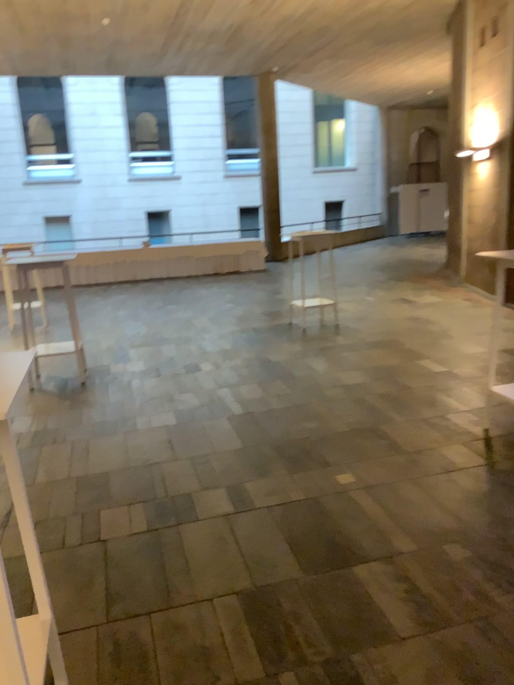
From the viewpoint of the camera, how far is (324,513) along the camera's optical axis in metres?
2.88

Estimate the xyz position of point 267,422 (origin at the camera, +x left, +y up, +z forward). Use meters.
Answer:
(-0.08, -0.63, 4.06)

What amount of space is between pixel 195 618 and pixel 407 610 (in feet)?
2.67

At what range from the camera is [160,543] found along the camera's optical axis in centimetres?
269

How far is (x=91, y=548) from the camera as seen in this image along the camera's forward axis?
104 inches

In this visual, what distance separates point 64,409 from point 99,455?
96 centimetres

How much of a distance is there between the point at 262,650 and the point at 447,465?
171 centimetres

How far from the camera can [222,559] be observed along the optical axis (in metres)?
2.55

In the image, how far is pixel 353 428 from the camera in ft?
12.8

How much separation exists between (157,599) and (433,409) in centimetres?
254

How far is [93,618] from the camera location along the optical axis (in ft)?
7.27

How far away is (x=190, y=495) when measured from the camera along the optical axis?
123 inches

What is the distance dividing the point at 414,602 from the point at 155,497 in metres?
1.49

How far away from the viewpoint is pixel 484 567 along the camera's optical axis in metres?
2.40

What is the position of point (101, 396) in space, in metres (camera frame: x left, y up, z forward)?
(1.29, -0.51, 4.74)

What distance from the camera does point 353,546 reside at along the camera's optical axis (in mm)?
2600

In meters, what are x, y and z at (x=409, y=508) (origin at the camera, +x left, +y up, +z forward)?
(-0.78, -0.88, 2.88)
